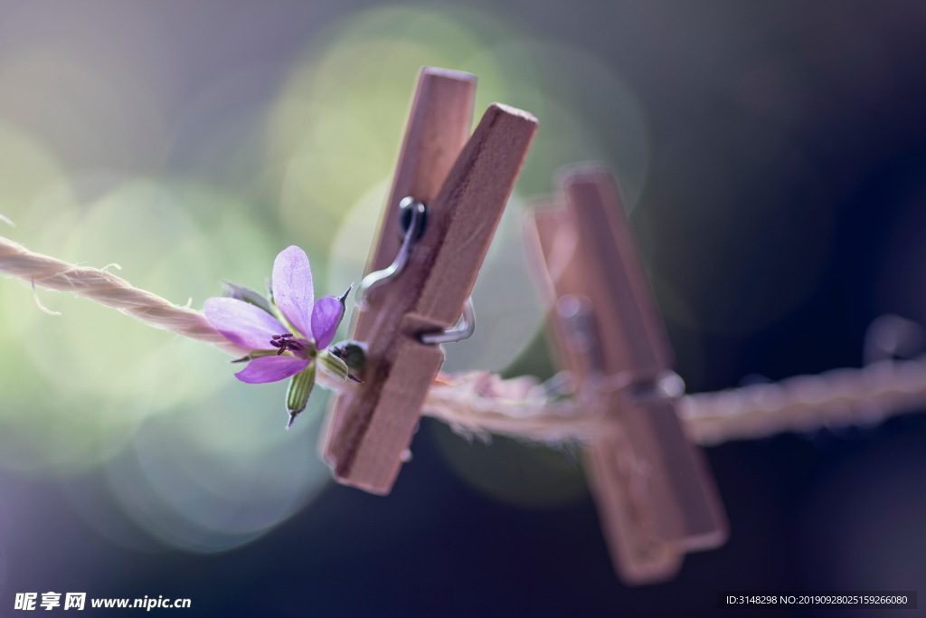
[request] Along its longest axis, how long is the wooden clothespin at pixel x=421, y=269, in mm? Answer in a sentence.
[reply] Based on the photo, the length of the wooden clothespin at pixel x=421, y=269 is estimated at 37 millimetres.
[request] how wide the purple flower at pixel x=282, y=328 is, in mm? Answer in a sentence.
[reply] The physical width of the purple flower at pixel x=282, y=328 comes out to 12 millimetres.
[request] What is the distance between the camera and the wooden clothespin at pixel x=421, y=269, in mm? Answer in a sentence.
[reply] In camera coordinates, the wooden clothespin at pixel x=421, y=269 has a depth of 78 millimetres.
